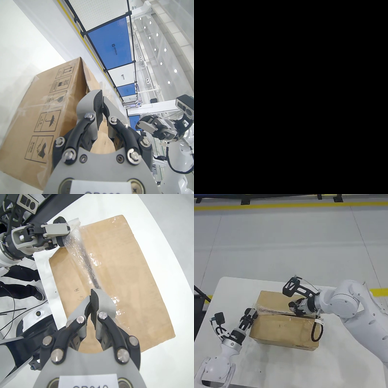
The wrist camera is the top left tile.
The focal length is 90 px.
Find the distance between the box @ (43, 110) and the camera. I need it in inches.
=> About 6.3 in.
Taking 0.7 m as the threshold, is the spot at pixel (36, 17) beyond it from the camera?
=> yep
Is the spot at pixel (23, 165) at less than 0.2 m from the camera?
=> yep
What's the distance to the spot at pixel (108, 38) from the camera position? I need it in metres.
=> I'd say 2.154 m.
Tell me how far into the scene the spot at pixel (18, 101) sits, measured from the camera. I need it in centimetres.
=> About 21.6 cm from the camera.
